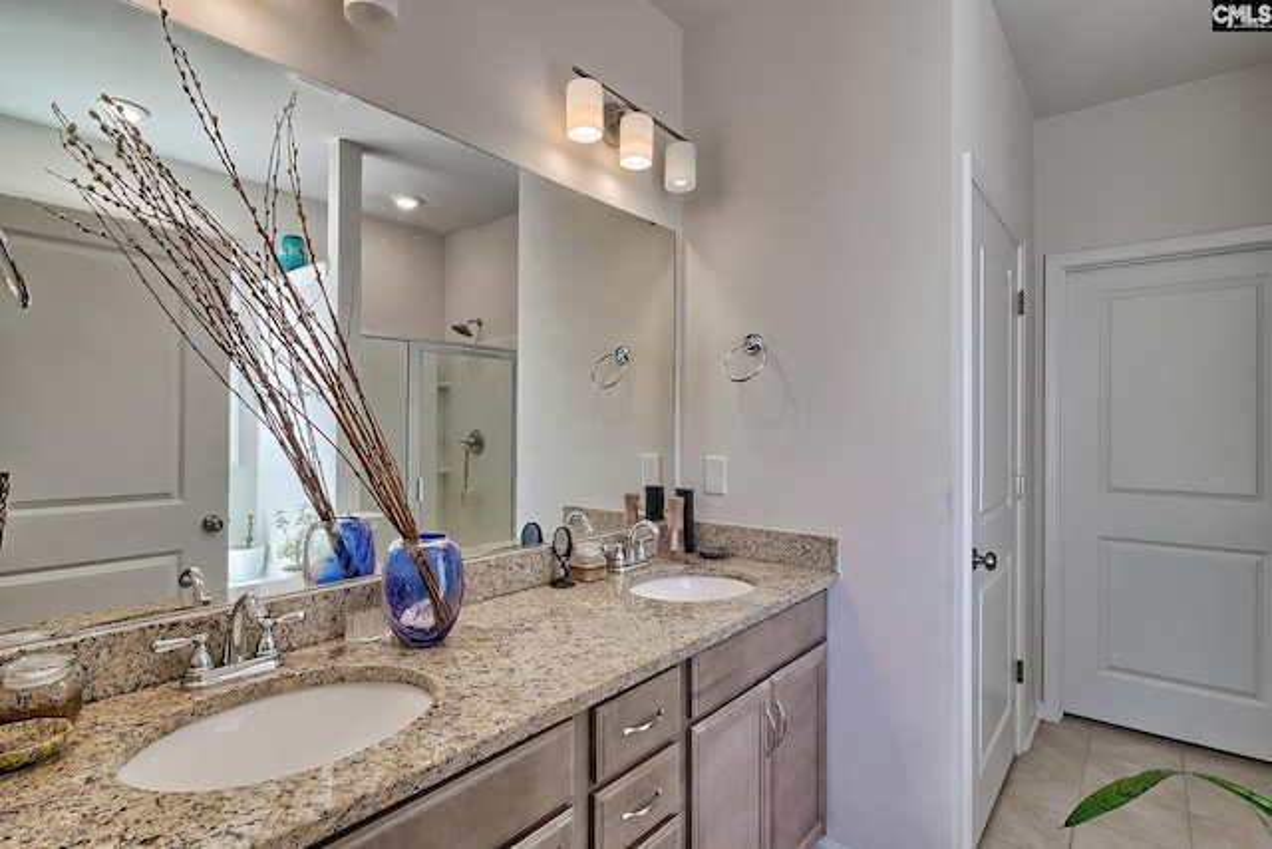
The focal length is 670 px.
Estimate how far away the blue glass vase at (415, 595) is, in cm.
124.4
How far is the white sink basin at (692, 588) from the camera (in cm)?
190.1
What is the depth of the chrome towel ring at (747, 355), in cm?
209.6
